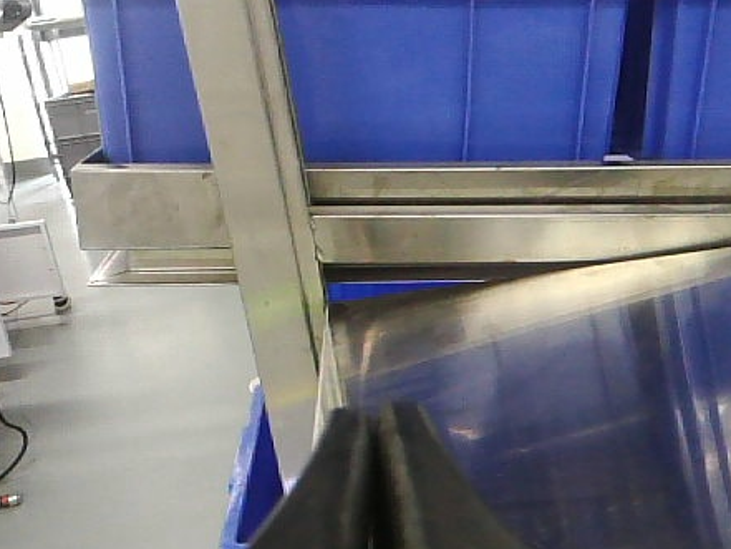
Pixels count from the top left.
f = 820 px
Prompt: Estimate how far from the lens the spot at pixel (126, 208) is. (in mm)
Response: Looks like 668 millimetres.

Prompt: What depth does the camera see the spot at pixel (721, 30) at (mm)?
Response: About 684 millimetres from the camera.

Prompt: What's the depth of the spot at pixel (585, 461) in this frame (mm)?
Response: Around 414 millimetres.

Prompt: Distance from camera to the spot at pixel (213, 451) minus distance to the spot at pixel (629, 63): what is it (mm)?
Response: It's 1153 millimetres farther away.

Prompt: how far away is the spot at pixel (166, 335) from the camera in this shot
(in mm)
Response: Close to 2526 millimetres.

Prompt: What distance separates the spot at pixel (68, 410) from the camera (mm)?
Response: 2191 millimetres from the camera.

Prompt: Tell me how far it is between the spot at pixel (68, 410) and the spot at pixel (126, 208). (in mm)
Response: Around 1684 millimetres, point to point.

